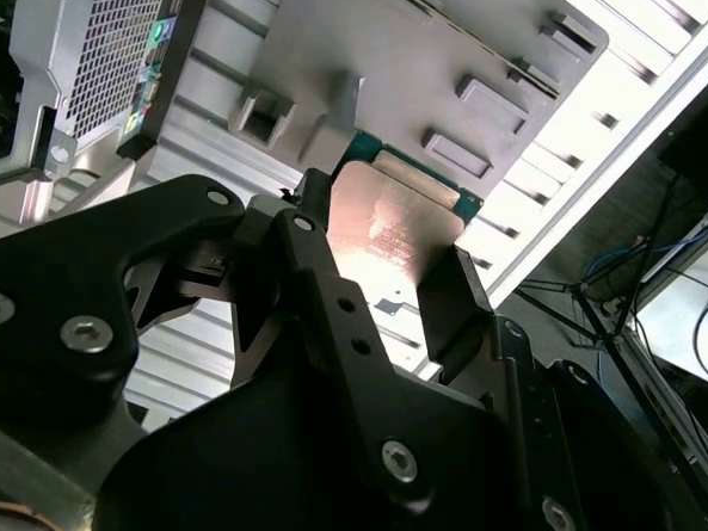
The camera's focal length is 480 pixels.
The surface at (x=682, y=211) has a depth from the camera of 50 inches.
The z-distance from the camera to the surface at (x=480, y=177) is 15 inches.
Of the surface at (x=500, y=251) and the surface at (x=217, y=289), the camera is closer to the surface at (x=217, y=289).
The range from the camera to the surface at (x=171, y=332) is 20 inches.
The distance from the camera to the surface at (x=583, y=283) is 52 inches.
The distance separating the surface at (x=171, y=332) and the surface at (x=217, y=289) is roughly 17 inches.
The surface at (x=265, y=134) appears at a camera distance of 14 inches.
